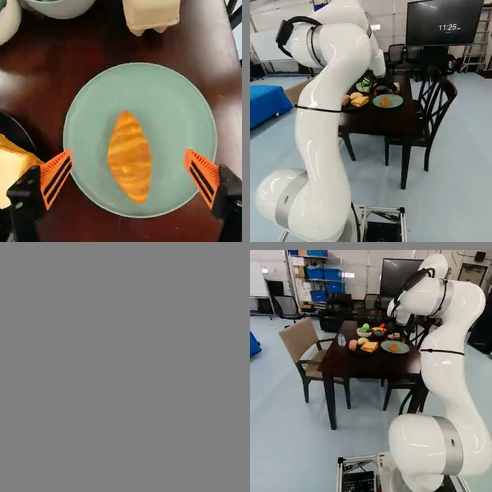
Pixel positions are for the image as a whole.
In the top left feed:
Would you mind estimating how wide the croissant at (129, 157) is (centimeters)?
About 6.4 centimeters
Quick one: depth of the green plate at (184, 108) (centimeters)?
About 24.9 centimeters
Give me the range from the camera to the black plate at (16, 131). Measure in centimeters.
About 25.0 centimeters
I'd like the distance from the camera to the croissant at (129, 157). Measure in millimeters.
About 203 millimeters
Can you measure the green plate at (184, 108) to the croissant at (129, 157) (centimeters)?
About 12.9 centimeters
